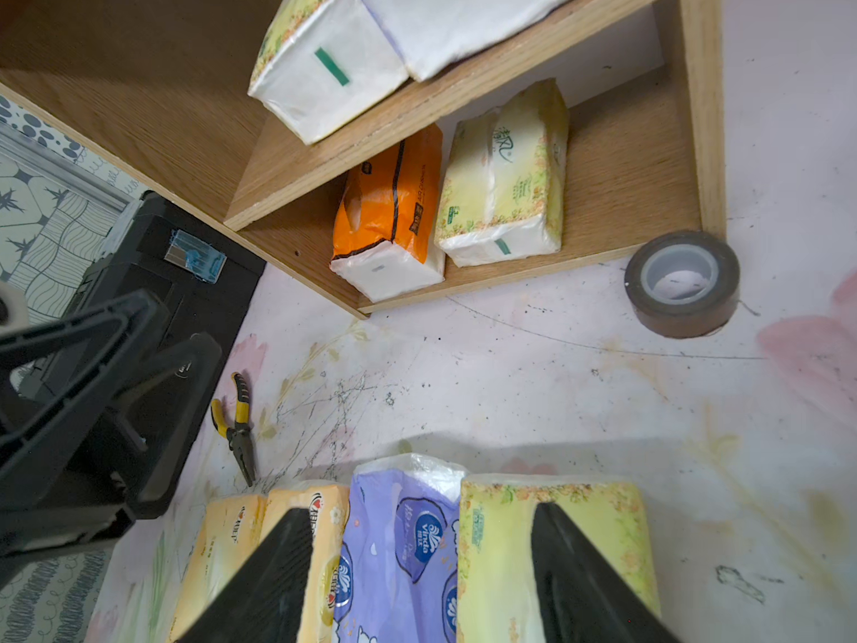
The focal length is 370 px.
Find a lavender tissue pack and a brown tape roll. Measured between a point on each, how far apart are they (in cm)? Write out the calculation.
Lavender tissue pack: pixel (395, 577), depth ≈ 22.5 cm
Brown tape roll: pixel (684, 313), depth ≈ 21.0 cm
Gap in the image plane ≈ 22.1 cm
Depth gap = 22.5 - 21.0 = 1.5 cm
Total distance = sqrt(gap in the image plane^2 + depth gap^2) = sqrt(22.1^2 + 1.5^2) = 22.2 cm
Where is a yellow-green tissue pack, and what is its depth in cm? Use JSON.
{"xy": [502, 188], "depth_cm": 27.8}
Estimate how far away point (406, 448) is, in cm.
31.7
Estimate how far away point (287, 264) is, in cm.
33.9
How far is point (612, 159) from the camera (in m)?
0.284
